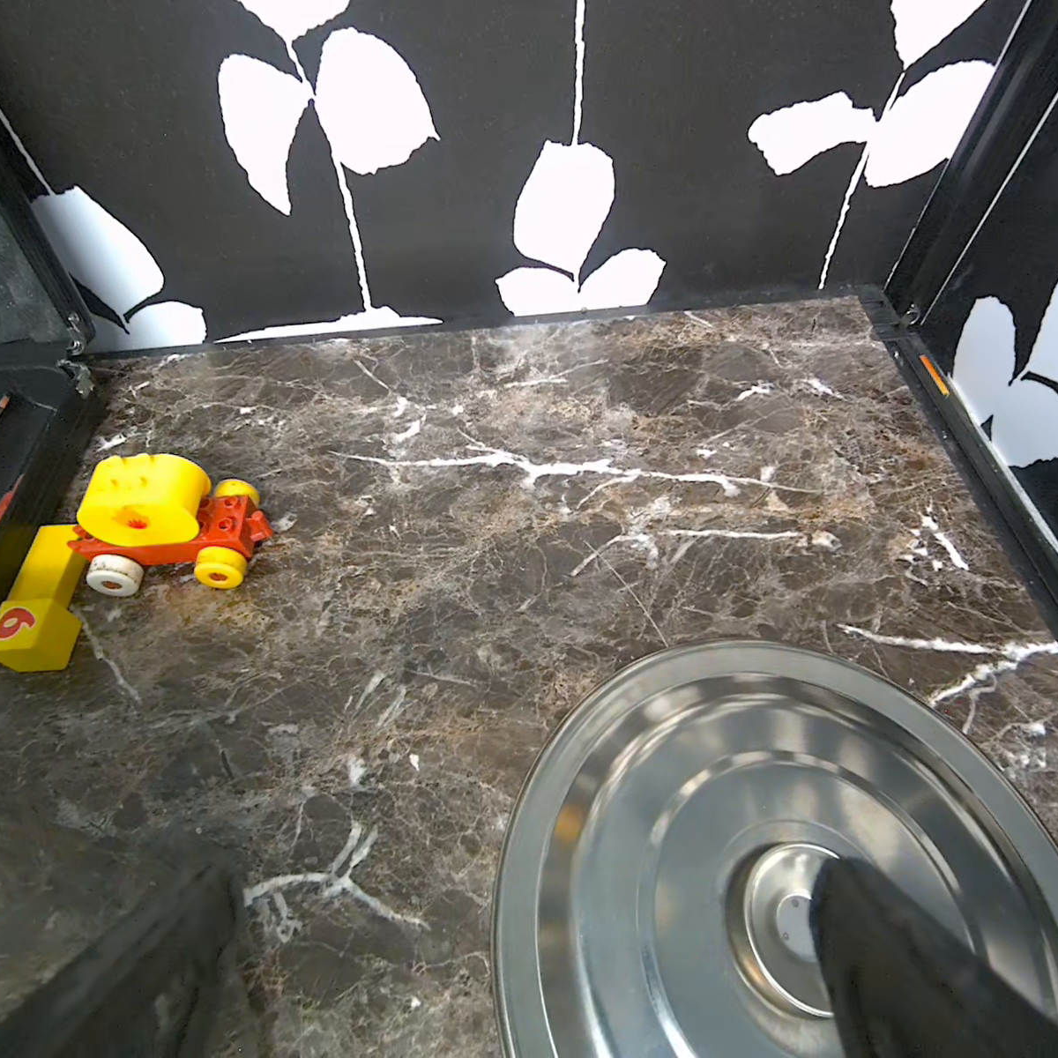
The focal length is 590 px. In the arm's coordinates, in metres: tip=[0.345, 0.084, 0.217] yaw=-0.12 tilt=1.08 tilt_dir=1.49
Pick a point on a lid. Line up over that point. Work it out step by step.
Lid: pixel (689, 780)
Spot straight below the gripper: (550, 950)
Gap right in the image ~ 0.069 m
Gap up in the image ~ 0.066 m
Image right, in the arm's axes = (cos(yaw), sin(yaw)) = (cos(-0.12), sin(-0.12)) = (0.993, -0.120)
Image up, in the arm's axes = (-sin(yaw), cos(yaw)) = (0.120, 0.993)
Move = gap right * image right + gap up * image up = 0.069 * (0.993, -0.120) + 0.066 * (0.120, 0.993) = (0.076, 0.057) m
Goal = tip + move = (0.345, 0.084) + (0.076, 0.057) = (0.421, 0.141) m
Length of the move = sqrt(0.076**2 + 0.057**2) = 0.095 m
Lined up already (within 0.02 m)? 0.095 >= 0.02, so no
